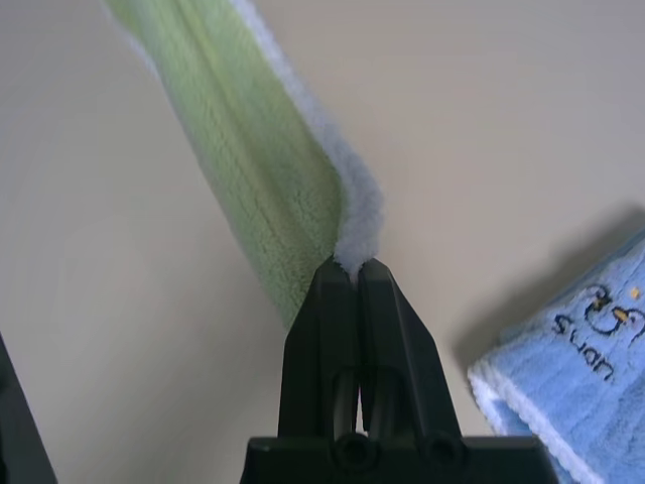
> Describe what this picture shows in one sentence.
A black gripper holds a green cloth with a pale fuzzy edge above a plain light surface, with a blue embroidered cloth lying to the right.
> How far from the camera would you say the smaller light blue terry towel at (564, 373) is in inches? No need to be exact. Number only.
7
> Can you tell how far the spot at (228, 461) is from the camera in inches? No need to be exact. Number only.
10
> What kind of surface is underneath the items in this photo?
They are above a plain, smooth, pale beige surface.
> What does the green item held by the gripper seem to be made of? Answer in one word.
Fabric
